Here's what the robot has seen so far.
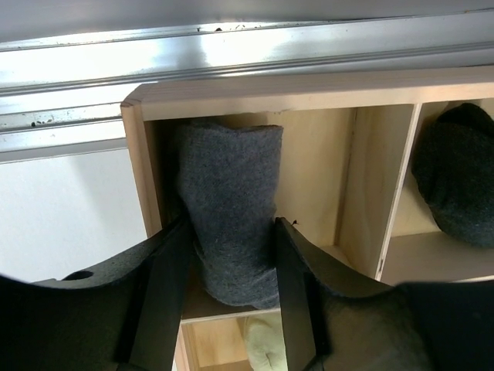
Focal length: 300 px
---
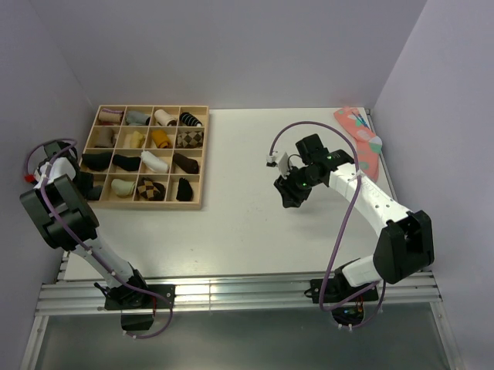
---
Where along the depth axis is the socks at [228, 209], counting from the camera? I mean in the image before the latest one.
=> 4.9 inches
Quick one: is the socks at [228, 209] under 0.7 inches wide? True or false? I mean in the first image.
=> False
